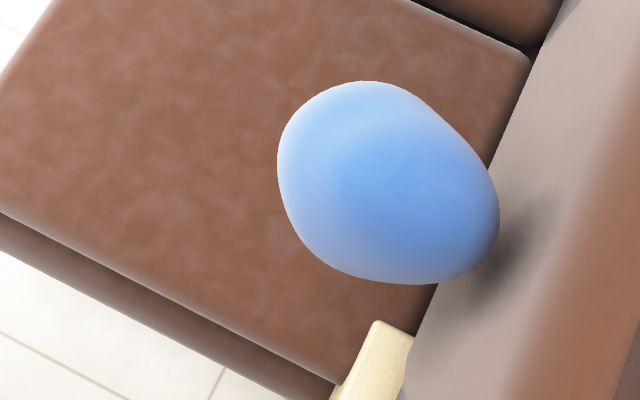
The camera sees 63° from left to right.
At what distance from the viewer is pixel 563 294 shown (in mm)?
337

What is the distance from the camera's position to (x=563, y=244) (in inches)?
14.22

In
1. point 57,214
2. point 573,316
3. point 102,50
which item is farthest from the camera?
point 102,50

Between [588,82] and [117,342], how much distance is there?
39.47 inches

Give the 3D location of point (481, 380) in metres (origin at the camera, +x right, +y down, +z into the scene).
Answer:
(0.117, 0.130, 0.379)

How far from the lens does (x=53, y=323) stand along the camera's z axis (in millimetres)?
1103

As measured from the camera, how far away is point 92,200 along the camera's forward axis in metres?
0.771

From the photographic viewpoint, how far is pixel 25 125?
31.16 inches

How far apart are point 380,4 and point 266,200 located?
37.7cm

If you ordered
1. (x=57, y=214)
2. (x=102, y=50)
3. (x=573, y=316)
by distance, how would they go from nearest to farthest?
(x=573, y=316)
(x=57, y=214)
(x=102, y=50)

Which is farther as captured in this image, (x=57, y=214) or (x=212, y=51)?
(x=212, y=51)

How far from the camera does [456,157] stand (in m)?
0.392

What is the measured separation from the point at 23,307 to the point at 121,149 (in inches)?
21.57

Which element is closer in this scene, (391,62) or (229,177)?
(229,177)

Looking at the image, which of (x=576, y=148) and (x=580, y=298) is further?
(x=576, y=148)

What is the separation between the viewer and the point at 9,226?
2.796 feet

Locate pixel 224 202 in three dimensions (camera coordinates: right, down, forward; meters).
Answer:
(-0.142, 0.004, 0.778)

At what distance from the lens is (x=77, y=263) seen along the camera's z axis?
0.844 metres

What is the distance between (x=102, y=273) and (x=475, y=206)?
0.659m

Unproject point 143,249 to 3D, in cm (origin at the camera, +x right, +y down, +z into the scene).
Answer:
(-25.5, 7.2, 75.8)

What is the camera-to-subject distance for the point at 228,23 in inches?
33.17

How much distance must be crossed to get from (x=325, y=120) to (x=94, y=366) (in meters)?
0.900

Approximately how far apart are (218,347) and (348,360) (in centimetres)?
22.3
